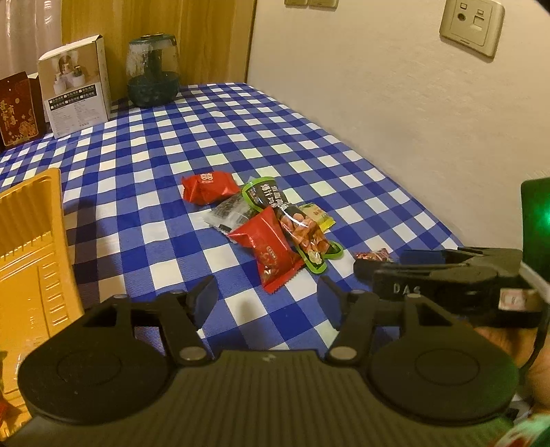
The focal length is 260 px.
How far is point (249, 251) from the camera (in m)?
0.250
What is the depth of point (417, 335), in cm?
6.0
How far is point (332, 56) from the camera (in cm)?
40.6
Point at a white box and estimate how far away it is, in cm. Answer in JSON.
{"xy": [73, 78], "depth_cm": 33.1}
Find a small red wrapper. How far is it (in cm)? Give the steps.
Position in the image: (262, 235)
Endpoints: (248, 220), (289, 279)
Size in pixels = sqrt((289 - 248)^2 + (279 - 220)^2) = 72 px
Real size: about 6.5 cm
Depth = focal length * real size / size in pixels = 260 * 6.5 / 72 = 23.5 cm
